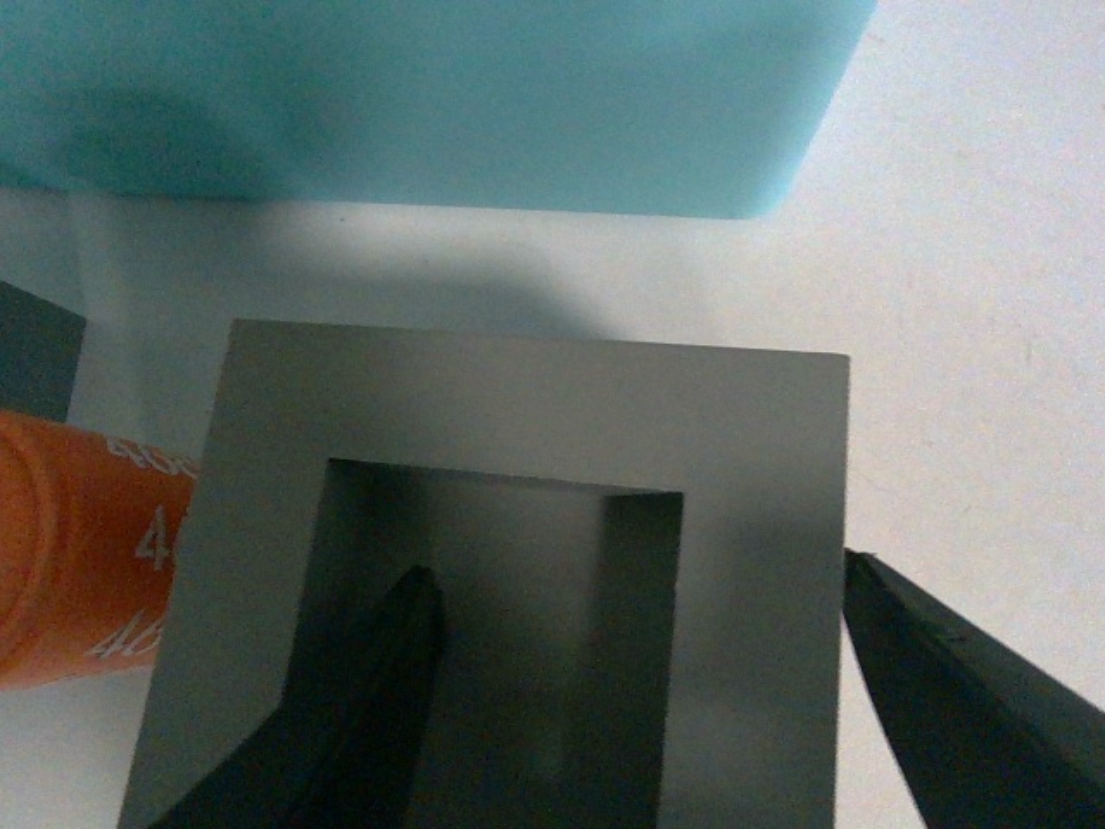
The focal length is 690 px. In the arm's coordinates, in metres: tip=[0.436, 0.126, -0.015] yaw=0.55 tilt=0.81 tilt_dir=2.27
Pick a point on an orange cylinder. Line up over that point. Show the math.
Orange cylinder: pixel (94, 505)
Going straight down, the gripper lands at: (607, 577)
Error right in the picture: about -0.083 m
Error up in the picture: about 0.011 m
Picture right, in the arm's axes = (cos(yaw), sin(yaw)) = (cos(0.55), sin(0.55)) = (0.853, 0.523)
Picture up, in the arm's axes = (-sin(yaw), cos(yaw)) = (-0.523, 0.853)
Move = error right * picture right + error up * picture up = -0.083 * (0.853, 0.523) + 0.011 * (-0.523, 0.853) = (-0.077, -0.034) m
Goal = tip + move = (0.436, 0.126) + (-0.077, -0.034) = (0.359, 0.092) m
Distance to move = sqrt((-0.077)^2 + (-0.034)^2) = 0.084 m
Lined up already (within 0.02 m)? 0.084 >= 0.02, so no
